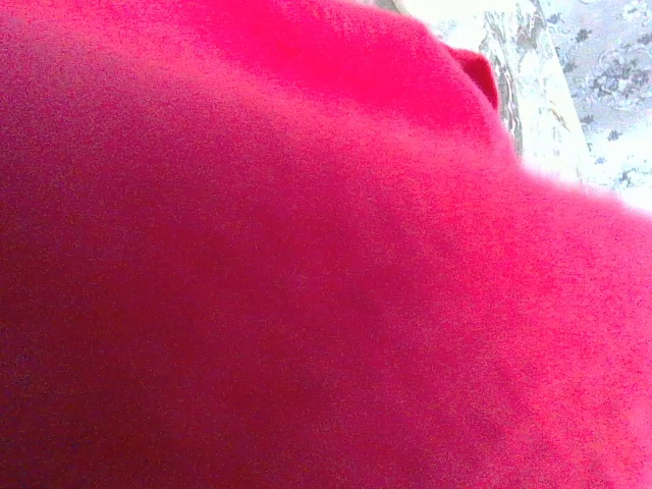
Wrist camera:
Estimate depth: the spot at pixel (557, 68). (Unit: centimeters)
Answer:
36.6 centimeters
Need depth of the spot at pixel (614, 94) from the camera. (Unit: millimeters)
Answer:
416 millimeters
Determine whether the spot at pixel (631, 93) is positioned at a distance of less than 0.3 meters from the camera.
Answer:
no
